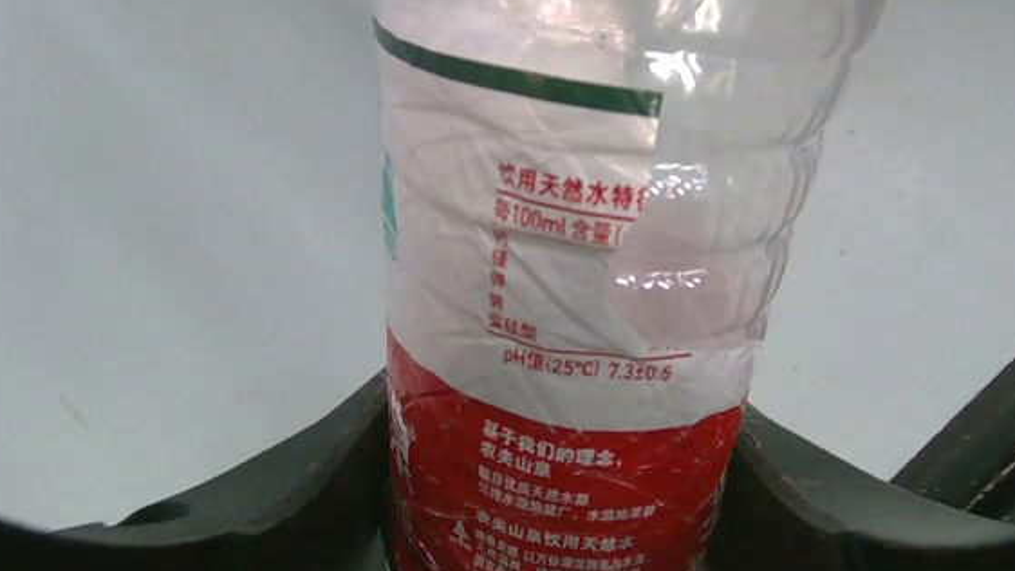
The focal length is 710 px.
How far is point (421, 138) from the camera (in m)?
0.076
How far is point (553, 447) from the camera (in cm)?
8.3
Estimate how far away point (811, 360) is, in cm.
30.0
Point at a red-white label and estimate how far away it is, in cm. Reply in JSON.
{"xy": [548, 542], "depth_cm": 8.8}
